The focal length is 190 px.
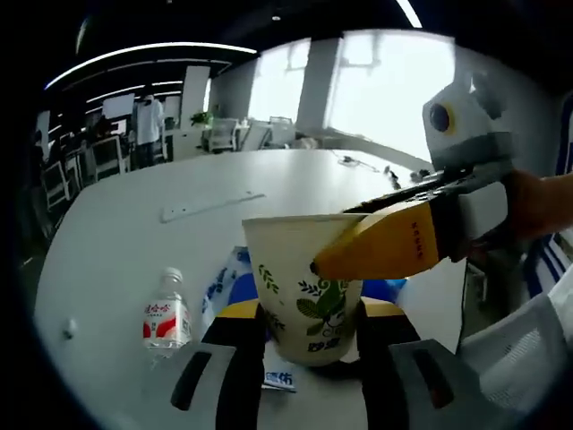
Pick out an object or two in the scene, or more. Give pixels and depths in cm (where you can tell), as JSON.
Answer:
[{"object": "small water bottle", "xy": [167, 318]}, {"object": "long white strip", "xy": [210, 206], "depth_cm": 43.5}, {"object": "paper cup", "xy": [304, 287], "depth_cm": 8.3}, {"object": "blue-and-white packet", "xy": [226, 282], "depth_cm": 24.3}, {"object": "white table", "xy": [179, 233], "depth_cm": 32.4}]

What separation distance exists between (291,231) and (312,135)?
2.667m

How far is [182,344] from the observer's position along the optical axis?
12.1 cm

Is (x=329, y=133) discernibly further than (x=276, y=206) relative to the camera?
Yes

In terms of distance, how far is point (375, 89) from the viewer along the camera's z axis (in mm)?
1948

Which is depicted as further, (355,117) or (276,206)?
(355,117)

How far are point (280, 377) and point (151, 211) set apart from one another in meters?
0.464

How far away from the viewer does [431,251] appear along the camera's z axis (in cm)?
6.4

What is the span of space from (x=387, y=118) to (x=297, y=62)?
6.888 feet

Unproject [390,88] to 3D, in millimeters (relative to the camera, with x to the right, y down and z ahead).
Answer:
(1099, -1683, 1807)

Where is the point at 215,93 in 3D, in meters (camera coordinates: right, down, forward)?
(-2.758, -3.911, 4.429)

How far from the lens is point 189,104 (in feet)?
12.862

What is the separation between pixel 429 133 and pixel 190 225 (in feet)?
1.408

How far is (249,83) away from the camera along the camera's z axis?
11.775 ft

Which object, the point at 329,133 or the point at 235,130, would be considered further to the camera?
the point at 235,130

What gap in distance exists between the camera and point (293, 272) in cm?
8.2

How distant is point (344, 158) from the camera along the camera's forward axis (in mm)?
1264

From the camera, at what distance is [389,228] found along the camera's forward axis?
0.218ft
